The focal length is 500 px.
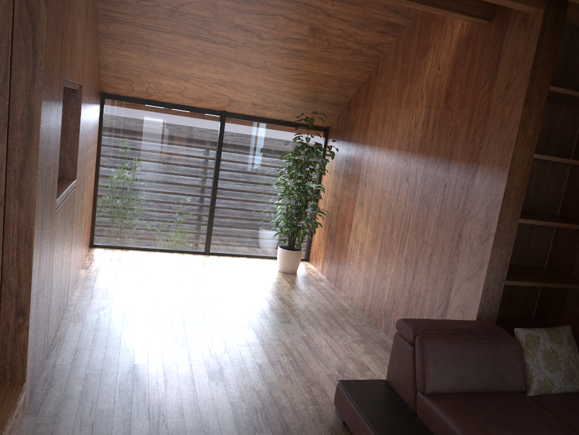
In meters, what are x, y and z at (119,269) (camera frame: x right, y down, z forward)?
(-1.63, 0.45, 4.58)

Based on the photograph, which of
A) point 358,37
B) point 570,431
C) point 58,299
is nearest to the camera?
point 570,431

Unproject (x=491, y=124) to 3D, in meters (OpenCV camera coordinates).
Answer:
(1.16, -0.57, 3.00)

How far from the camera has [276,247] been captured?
5.74 metres

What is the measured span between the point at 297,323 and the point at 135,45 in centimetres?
268

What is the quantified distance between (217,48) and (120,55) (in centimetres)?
85

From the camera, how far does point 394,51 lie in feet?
14.0

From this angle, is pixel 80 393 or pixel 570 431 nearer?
pixel 570 431

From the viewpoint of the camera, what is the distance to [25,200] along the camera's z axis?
213 centimetres

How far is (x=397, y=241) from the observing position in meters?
3.94

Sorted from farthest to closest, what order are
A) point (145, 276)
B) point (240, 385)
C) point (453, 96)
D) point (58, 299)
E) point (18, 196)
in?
point (145, 276), point (453, 96), point (58, 299), point (240, 385), point (18, 196)

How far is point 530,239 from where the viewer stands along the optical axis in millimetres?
3494

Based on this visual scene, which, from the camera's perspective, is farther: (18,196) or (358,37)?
(358,37)

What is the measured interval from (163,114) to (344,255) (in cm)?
232

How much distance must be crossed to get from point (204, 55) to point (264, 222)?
1973 mm

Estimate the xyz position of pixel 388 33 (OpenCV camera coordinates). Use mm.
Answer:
(753, -1552, 4174)

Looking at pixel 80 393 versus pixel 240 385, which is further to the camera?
pixel 240 385

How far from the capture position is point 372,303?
13.9 ft

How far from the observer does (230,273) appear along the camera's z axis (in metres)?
4.96

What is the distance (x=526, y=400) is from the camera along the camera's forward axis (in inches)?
99.8

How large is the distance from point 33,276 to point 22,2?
45.0 inches

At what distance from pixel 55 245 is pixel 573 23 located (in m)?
3.19

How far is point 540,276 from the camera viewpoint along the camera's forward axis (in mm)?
3249
